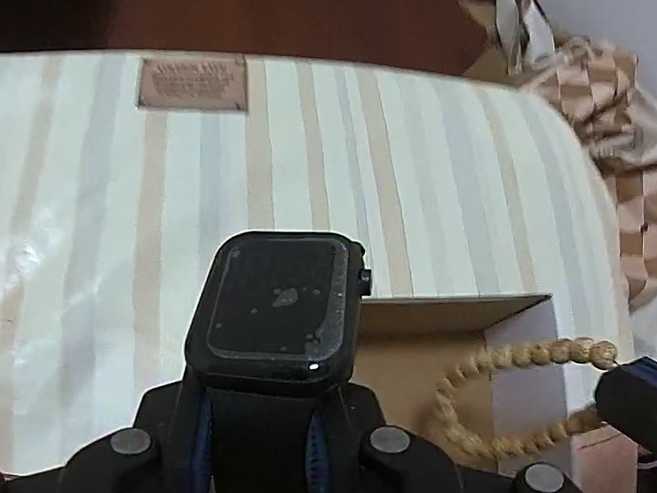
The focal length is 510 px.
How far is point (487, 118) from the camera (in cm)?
35.3
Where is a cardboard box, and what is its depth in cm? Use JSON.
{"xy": [409, 345], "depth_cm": 27.4}
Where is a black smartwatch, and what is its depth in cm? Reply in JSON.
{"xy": [271, 341], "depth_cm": 9.3}
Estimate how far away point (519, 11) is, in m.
0.765
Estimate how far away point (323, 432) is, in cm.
8.3
